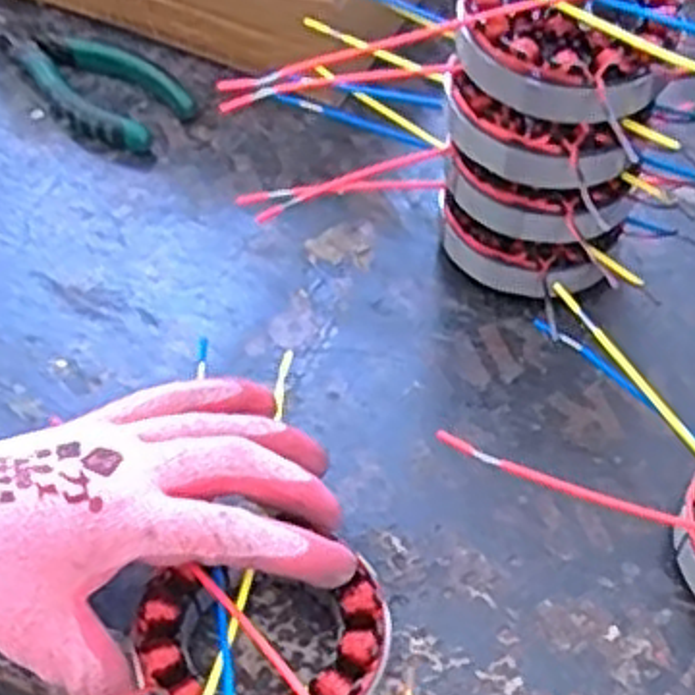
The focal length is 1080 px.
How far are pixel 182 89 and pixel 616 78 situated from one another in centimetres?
24.7

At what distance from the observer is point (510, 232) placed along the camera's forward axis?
467 mm

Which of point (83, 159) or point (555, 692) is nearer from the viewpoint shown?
point (555, 692)

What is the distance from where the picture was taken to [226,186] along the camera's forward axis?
21.67 inches

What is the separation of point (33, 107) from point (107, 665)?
0.322 m

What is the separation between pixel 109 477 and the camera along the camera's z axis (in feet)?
1.166

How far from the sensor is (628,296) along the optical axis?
0.498 m

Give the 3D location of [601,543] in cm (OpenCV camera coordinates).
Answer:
(10.2, 7.8, 42.1)

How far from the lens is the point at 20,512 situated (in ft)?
1.125

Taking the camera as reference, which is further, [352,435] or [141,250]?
[141,250]

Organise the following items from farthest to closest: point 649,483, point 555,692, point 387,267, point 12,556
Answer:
point 387,267, point 649,483, point 555,692, point 12,556

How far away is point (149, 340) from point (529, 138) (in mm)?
186

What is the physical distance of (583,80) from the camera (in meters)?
0.404

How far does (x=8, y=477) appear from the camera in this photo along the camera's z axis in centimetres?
35.1

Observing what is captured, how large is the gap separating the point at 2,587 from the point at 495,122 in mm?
250

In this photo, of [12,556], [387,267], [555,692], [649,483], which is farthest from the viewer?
[387,267]

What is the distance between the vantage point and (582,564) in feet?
1.364

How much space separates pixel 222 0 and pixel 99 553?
32.1 cm

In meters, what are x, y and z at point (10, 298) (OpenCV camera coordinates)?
(-0.148, -0.021, 0.502)

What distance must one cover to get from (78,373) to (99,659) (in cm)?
15.5

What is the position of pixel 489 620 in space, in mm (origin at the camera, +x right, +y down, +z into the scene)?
(54, 104, 403)

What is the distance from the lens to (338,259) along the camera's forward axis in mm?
520
